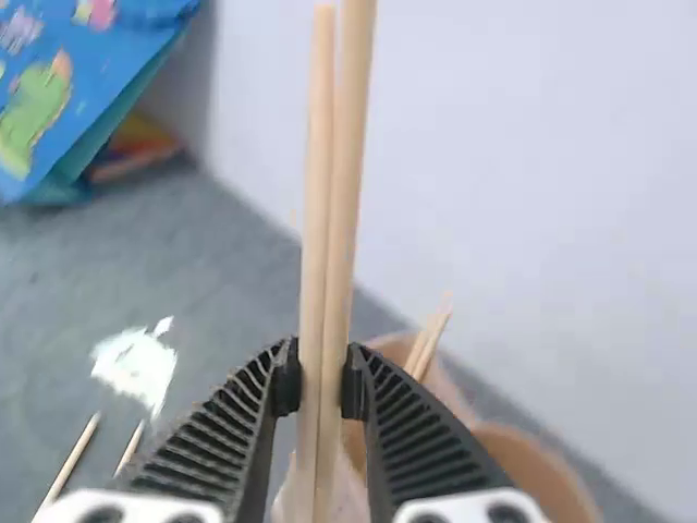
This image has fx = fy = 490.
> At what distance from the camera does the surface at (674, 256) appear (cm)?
The depth is 34.6cm.
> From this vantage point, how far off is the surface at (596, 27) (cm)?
Looks like 31.3cm.
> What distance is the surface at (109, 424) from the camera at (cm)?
Roughly 36.6cm.
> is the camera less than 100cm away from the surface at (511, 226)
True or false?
true
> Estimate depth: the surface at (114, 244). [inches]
The camera is 19.3in from the surface at (114, 244).
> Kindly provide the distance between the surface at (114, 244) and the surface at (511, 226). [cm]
I get 37.9cm.
